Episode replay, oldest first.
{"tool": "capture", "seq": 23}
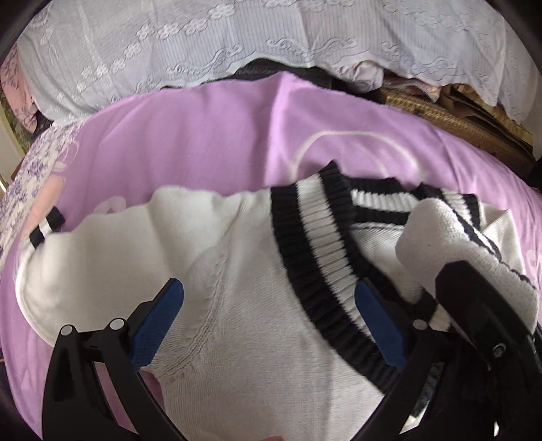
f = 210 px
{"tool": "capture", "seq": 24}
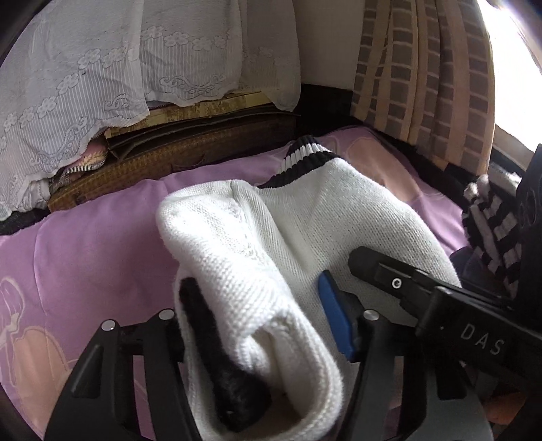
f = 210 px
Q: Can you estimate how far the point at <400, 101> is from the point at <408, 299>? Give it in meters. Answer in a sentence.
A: The distance separating the point at <408, 299> and the point at <400, 101> is roughly 0.418 metres.
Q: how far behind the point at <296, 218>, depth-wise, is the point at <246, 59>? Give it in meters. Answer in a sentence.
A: Relative to the point at <296, 218>, the point at <246, 59> is further back by 0.286 metres.
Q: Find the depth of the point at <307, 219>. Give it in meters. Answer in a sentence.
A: The photo places the point at <307, 219> at a depth of 0.133 metres.
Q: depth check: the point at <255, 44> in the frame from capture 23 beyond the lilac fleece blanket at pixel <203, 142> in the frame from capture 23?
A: Yes
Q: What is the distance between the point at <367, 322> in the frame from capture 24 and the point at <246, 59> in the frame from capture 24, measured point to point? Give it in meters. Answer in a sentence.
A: The estimated distance from the point at <246, 59> in the frame from capture 24 to the point at <367, 322> in the frame from capture 24 is 0.592 metres.
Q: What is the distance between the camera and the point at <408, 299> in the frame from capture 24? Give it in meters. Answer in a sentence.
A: The estimated depth of the point at <408, 299> in the frame from capture 24 from the camera is 0.081 metres.
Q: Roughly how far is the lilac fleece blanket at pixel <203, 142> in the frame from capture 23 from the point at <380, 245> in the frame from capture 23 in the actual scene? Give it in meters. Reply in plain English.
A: Straight-line distance, the lilac fleece blanket at pixel <203, 142> in the frame from capture 23 to the point at <380, 245> in the frame from capture 23: 0.210 metres.
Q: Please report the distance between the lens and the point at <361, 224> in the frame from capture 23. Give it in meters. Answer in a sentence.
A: The estimated depth of the point at <361, 224> in the frame from capture 23 from the camera is 0.156 metres.
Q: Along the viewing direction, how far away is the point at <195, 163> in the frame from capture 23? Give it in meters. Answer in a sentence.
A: The depth at the point at <195, 163> in the frame from capture 23 is 0.204 metres.
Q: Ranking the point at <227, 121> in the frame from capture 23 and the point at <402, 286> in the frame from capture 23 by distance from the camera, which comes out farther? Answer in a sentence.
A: Of the pair the point at <227, 121> in the frame from capture 23 and the point at <402, 286> in the frame from capture 23, the one farther out is the point at <227, 121> in the frame from capture 23.
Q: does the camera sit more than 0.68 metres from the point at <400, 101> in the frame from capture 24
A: No
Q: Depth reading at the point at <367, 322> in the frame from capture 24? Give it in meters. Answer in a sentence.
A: In camera coordinates, the point at <367, 322> in the frame from capture 24 has a depth of 0.075 metres.
